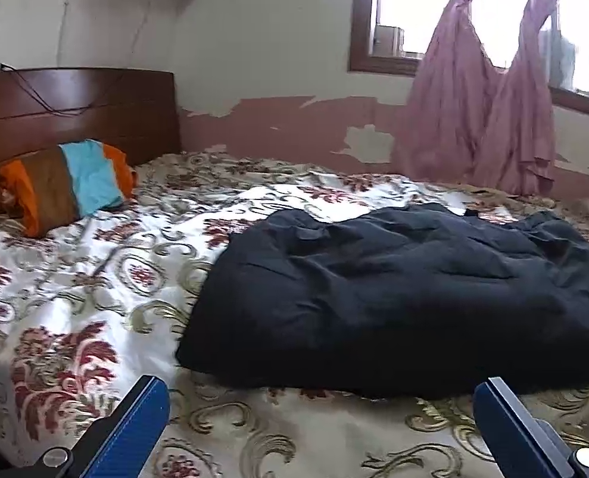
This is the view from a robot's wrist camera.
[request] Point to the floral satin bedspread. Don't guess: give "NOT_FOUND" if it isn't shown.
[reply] (329, 468)
